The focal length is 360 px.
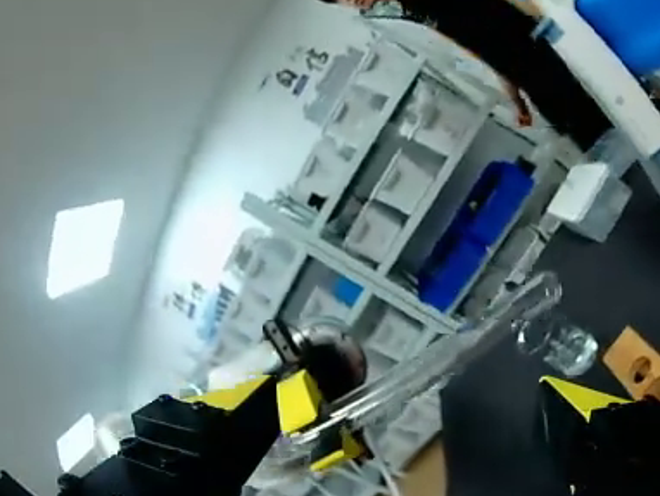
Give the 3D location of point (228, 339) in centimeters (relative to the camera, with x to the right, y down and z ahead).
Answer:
(-68.3, 58.7, 229.5)

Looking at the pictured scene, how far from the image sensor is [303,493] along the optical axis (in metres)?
2.50

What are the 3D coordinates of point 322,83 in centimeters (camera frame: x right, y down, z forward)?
(-9.1, -109.6, 228.8)

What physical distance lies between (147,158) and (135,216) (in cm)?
48.9

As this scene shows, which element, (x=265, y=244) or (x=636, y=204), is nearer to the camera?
(x=636, y=204)

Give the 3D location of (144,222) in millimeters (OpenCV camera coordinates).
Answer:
(-1496, -204, 2638)

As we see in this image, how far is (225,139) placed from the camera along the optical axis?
2.55m

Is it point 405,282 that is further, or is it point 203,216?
point 203,216

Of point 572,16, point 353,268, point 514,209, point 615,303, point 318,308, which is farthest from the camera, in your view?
point 318,308

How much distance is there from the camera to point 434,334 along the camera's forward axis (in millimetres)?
1931

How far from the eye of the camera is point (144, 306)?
10.223ft

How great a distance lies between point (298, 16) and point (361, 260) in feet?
5.85

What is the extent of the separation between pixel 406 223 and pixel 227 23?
5.834 feet

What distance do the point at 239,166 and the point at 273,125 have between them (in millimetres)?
391

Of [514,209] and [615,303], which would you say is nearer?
[615,303]

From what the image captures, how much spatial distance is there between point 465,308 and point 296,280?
114.8 cm

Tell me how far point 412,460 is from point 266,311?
1450 millimetres

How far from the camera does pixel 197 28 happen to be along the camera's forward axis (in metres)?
1.85

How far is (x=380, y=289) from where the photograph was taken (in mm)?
1927

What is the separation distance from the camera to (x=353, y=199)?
2302 millimetres

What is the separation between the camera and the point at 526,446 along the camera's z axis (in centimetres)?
35.5

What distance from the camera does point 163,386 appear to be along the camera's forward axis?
3282 mm

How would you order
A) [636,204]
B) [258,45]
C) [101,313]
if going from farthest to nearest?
[101,313], [258,45], [636,204]
